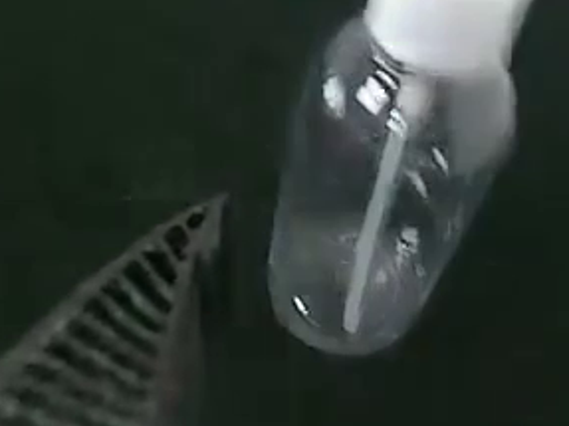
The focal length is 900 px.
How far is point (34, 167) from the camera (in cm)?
24.1
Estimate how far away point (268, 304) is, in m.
0.226
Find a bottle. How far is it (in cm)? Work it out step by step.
Position in the image: (403, 125)
Edges: (344, 26), (513, 108)
Apparent span = sqrt((513 - 344)^2 + (108 - 26)^2) = 188 px
True span ≈ 3.3 cm
Depth = focal length * true span / apparent span = 900 * 3.3 / 188 = 15.8 cm
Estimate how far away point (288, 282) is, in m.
0.208
